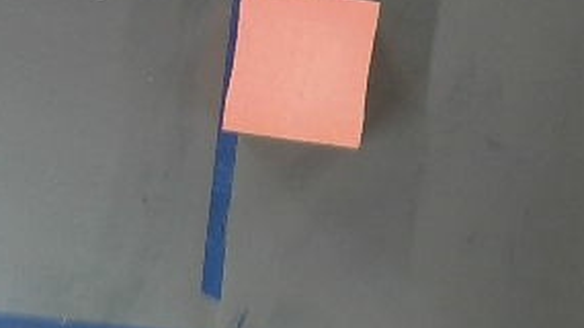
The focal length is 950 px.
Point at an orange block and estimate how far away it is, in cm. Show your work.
Pixel: (298, 87)
Edges: (234, 55), (368, 74)
Size in the image = √((368 - 234)² + (74 - 55)²) = 135 px
Physical size ≈ 5.7 cm
Depth = focal length × physical size / size in the image = 950 × 5.7 / 135 = 40.1 cm
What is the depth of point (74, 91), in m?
0.461
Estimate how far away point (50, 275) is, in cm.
46.8
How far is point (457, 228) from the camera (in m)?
0.476
